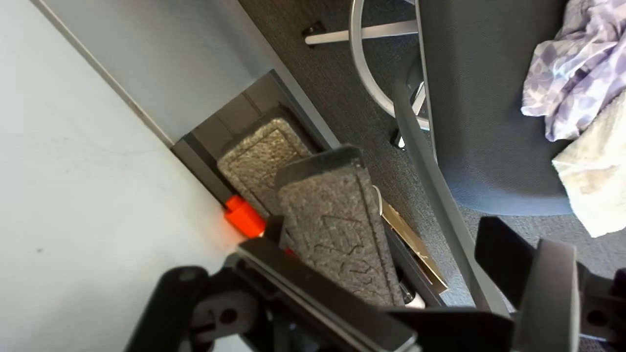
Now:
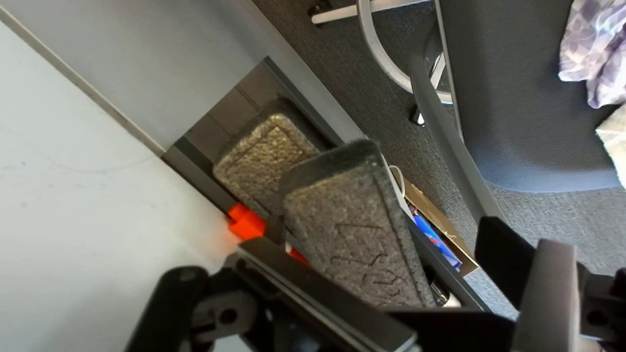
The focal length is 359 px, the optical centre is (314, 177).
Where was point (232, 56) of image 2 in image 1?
[230, 67]
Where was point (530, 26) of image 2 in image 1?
[499, 65]
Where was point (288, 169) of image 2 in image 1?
[283, 166]
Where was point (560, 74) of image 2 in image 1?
[522, 109]
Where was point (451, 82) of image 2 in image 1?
[429, 109]
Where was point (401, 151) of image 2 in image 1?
[381, 172]
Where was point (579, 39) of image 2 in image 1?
[539, 80]
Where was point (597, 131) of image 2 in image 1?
[553, 162]
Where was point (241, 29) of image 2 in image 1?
[239, 43]
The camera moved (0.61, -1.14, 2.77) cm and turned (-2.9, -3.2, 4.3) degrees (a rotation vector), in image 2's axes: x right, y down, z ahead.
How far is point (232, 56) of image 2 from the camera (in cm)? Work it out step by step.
In image 1: (230, 67)
Lens distortion: small
Without the rotation = (230, 67) rotated by (2.9, 3.2, -4.3) degrees = (241, 54)
Shift in x = 241 - 232 = 9 px, too small to triangulate
Depth by eye ≈ 44.7 cm
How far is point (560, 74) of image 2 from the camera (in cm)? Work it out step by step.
In image 1: (522, 109)
Lens distortion: small
Without the rotation = (522, 109) rotated by (2.9, 3.2, -4.3) degrees = (546, 70)
Shift in x = 546 - 560 = -14 px
Pixels from centre = 546 - 314 = 232 px
Depth = (focal length × move right - pixels from centre × move ahead) / shift = (359 × 0.61 - 232 × 2.77) / (-14) = (218.99 - 642.64) / (-14) = -423.65 / (-14) = 30.3 cm
